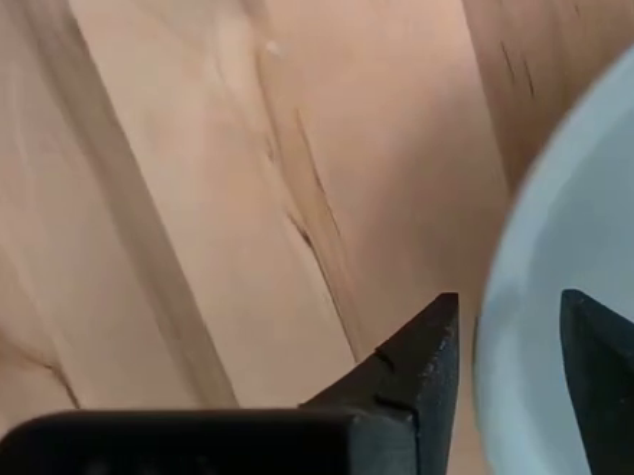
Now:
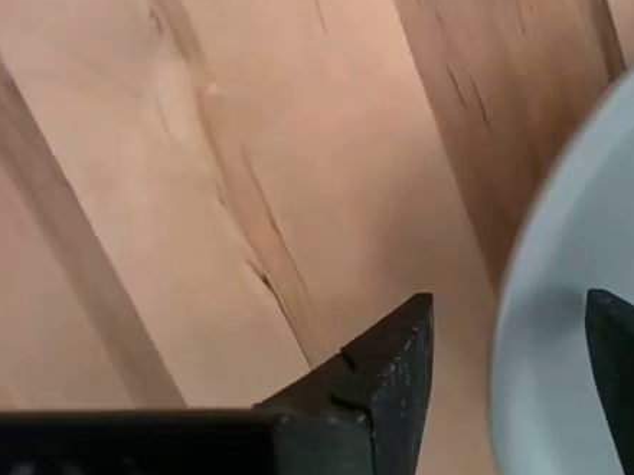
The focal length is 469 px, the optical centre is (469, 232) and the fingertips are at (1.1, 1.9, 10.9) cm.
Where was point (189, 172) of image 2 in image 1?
[242, 125]
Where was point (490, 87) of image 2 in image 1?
[540, 63]
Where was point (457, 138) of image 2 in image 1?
[503, 110]
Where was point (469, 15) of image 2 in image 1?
out of view
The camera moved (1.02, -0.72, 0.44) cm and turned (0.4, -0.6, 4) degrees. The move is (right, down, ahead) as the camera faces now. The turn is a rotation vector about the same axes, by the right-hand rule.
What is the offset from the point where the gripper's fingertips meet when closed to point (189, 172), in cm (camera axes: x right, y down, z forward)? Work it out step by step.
Match in image 1: (242, 125)
Lens distortion: small
Without the rotation = (242, 125) rotated by (-0.4, 0.6, -4) degrees = (242, 145)
Disparity in x = 242 - 189 = 53 px
Pixels from centre = 242 - 469 = -227 px
Depth = (focal length × move right - pixels from centre × move ahead) / disparity = (469 × 1.02 - (-227) × 0.44) / 53 = (478.38 - (-99.88)) / 53 = 578.26 / 53 = 10.9 cm
Right of the camera = (x - centre x) × depth / focal length = (189 - 469) × 10.9 / 469 = -6.5 cm
Down from the camera = (y - centre y) × depth / focal length = (172 - 232) × 10.9 / 469 = -1.4 cm
From the fingertips = (right, down, depth) - fingertips = (-6.5, -1.4, 10.9) - (1.1, 1.9, 10.9) = (-7.6, -3.3, 0.0) cm
Between the fingers? no
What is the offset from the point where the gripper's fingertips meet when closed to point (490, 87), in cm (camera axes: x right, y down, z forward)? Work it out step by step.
Match in image 1: (540, 63)
Lens distortion: small
Without the rotation = (540, 63) rotated by (-0.4, 0.6, -4) degrees = (533, 62)
Disparity in x = 533 - 490 = 43 px
Pixels from centre = 533 - 469 = 64 px
Depth = (focal length × move right - pixels from centre × move ahead) / disparity = (469 × 1.02 - 64 × 0.44) / 43 = (478.38 - 28.16) / 43 = 450.22 / 43 = 10.5 cm
Right of the camera = (x - centre x) × depth / focal length = (490 - 469) × 10.5 / 469 = 0.5 cm
Down from the camera = (y - centre y) × depth / focal length = (87 - 232) × 10.5 / 469 = -3.2 cm
From the fingertips = (right, down, depth) - fingertips = (0.5, -3.2, 10.5) - (1.1, 1.9, 10.9) = (-0.6, -5.1, -0.4) cm
Between the fingers? no
